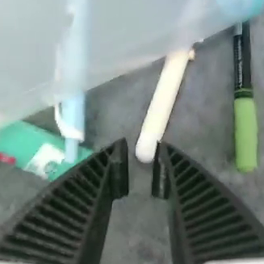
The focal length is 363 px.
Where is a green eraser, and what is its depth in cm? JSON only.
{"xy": [32, 152], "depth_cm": 17.1}
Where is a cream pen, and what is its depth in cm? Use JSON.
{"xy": [164, 98], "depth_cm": 19.8}
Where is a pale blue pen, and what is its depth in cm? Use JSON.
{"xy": [77, 22], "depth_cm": 19.6}
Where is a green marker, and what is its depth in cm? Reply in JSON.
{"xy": [242, 103], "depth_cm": 20.9}
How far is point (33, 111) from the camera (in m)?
0.17
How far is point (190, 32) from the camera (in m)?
0.21
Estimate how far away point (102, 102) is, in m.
0.19
